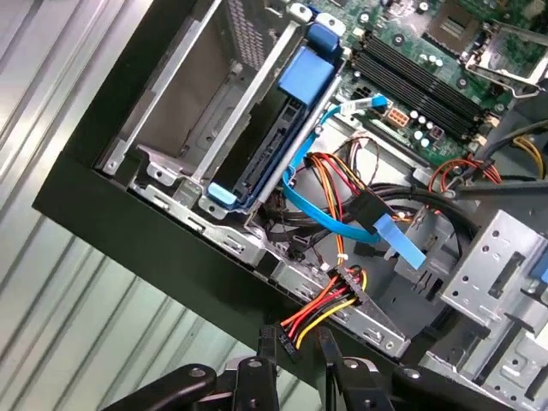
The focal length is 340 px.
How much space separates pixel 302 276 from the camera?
0.607 ft

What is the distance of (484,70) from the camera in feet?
1.056

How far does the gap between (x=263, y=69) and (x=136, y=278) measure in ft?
0.877

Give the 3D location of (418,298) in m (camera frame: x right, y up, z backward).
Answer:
(0.119, -0.073, -0.278)

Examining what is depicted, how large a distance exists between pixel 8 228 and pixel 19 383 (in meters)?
0.169

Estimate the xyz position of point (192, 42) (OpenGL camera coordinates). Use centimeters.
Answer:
(-4.4, 9.0, -18.1)

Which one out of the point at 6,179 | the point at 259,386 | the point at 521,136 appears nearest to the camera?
the point at 259,386

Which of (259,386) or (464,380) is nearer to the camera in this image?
(259,386)

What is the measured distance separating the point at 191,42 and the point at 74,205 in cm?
10.8

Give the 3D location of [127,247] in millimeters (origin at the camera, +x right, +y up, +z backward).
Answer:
(-79, -20, -180)

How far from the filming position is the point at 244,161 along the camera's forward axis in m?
0.197

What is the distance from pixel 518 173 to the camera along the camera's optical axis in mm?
341

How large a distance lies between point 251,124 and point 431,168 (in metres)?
0.225

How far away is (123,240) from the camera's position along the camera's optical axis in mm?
180

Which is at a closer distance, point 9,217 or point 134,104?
point 134,104

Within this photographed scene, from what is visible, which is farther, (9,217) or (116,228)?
(9,217)

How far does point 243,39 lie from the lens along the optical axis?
0.894ft

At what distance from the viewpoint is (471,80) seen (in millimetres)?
329

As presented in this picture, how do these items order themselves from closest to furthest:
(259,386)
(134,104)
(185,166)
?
(259,386), (134,104), (185,166)

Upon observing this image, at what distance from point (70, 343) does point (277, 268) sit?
306mm

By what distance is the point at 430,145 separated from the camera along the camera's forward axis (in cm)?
33.1

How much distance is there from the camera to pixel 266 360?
0.367 feet

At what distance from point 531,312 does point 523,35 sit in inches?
10.74
